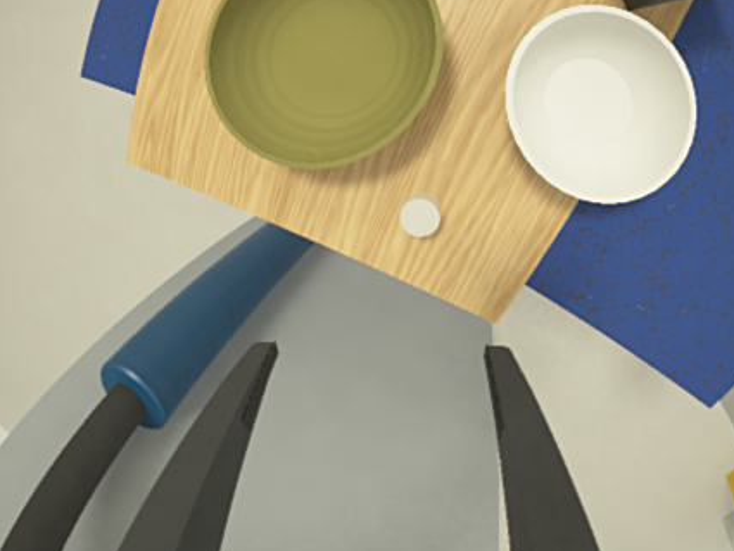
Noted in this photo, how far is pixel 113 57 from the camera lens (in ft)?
0.663

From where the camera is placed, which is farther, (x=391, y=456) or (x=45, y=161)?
(x=45, y=161)

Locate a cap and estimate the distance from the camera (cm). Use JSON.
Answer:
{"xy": [420, 215], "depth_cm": 19.3}

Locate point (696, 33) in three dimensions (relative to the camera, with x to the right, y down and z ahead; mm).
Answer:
(162, -136, 122)

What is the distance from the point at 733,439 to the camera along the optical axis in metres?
0.900

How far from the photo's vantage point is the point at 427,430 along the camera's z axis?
0.516 metres

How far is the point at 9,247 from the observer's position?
4.370ft

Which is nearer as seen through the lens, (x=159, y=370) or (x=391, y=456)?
(x=159, y=370)

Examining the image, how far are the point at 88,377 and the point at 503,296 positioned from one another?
0.446 meters

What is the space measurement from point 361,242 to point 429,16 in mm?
128

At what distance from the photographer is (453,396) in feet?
1.967

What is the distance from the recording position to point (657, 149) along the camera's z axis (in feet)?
0.466

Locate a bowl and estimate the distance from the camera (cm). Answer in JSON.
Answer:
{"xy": [323, 50], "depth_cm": 17.6}

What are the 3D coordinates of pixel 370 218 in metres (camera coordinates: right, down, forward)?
(0.002, -0.032, 0.216)

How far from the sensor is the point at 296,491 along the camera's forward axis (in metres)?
0.369

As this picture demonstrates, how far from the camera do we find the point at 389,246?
0.220 metres

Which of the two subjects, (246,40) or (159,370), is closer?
(246,40)

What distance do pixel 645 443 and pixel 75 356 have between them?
2502 millimetres

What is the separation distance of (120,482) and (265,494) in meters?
0.156
